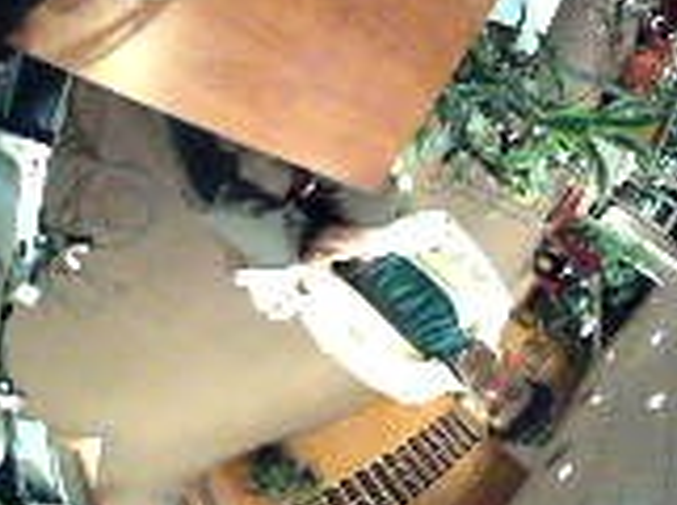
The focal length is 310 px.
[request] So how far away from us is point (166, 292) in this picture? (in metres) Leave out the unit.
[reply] 1.48
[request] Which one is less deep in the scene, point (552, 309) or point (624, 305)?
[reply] point (624, 305)
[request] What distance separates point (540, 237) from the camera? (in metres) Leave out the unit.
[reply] 4.70
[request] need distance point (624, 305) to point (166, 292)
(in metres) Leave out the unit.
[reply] 7.67
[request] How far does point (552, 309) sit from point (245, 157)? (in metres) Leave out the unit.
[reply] 7.60
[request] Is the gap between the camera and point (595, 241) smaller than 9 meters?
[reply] yes
